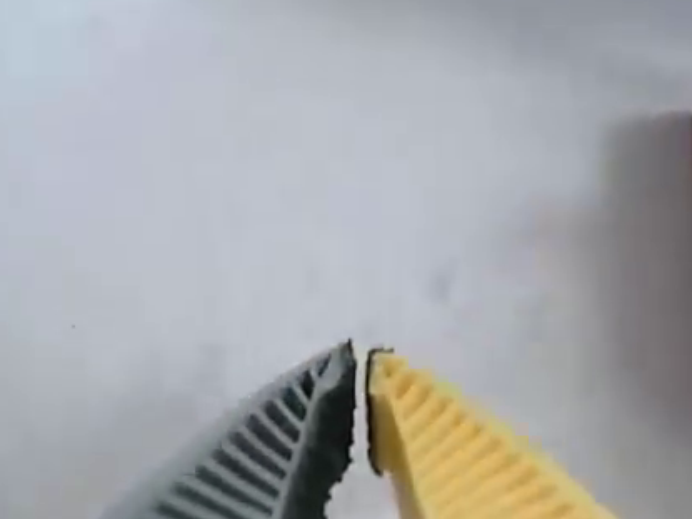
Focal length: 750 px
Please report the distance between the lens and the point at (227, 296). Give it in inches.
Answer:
9.7 inches
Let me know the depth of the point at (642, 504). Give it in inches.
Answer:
7.7 inches
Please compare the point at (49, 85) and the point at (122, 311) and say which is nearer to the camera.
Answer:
The point at (122, 311)
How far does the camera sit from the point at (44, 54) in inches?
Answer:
13.1 inches
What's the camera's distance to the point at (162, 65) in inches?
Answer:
12.8 inches
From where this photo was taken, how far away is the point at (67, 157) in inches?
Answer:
11.4 inches
